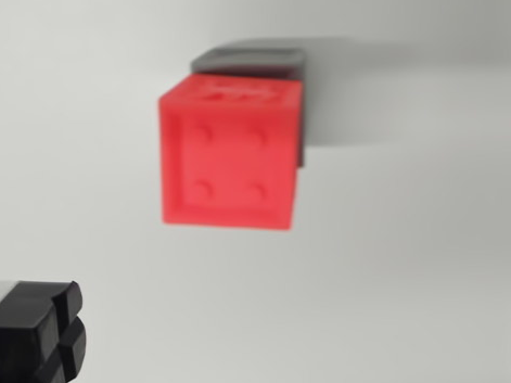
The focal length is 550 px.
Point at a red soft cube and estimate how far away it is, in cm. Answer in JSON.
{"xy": [229, 128], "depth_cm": 22.0}
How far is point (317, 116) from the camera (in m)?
0.323
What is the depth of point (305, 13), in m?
0.307
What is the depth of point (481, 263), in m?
0.349
